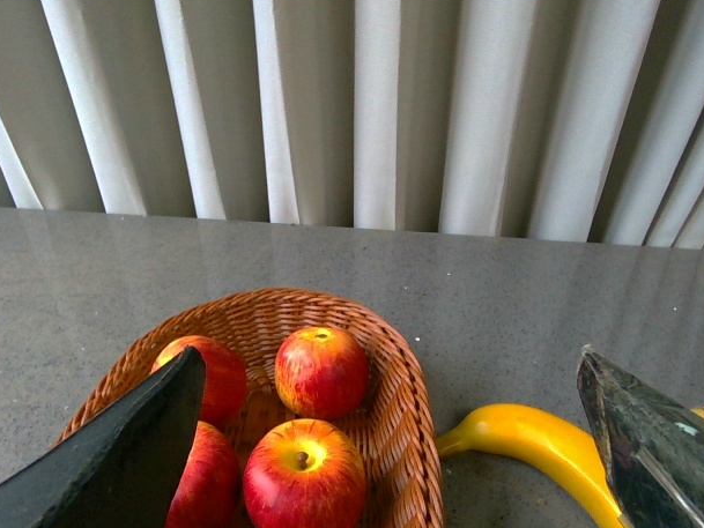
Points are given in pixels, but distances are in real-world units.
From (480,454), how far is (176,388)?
339 millimetres

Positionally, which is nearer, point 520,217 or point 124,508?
point 124,508

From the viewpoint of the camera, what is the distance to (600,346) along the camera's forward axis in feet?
1.58

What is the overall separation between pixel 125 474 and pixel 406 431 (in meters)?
0.26

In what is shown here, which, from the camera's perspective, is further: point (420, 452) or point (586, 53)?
point (586, 53)

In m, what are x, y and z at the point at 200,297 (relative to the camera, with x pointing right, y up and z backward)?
(-0.182, -0.040, -0.550)

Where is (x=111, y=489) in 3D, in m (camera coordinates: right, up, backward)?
(-0.036, -0.033, -0.067)

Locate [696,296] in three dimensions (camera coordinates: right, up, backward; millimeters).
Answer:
(420, -39, -563)

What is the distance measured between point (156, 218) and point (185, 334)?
0.40 m

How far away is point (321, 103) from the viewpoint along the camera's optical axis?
2.058 ft

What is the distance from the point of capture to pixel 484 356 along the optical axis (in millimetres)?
465

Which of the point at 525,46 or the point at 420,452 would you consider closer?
the point at 420,452

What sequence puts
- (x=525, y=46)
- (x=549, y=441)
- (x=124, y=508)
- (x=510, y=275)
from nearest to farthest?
(x=124, y=508) < (x=549, y=441) < (x=525, y=46) < (x=510, y=275)

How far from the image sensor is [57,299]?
1.795 ft

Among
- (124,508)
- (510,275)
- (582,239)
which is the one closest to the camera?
(124,508)

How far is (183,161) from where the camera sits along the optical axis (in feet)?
2.37

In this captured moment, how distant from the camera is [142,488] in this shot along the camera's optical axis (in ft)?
0.25

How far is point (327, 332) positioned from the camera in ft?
1.20

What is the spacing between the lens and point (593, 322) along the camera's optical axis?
514mm

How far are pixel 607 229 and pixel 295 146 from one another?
474mm

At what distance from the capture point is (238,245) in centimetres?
66.2

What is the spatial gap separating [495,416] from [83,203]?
0.74m

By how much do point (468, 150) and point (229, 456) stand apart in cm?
49.7
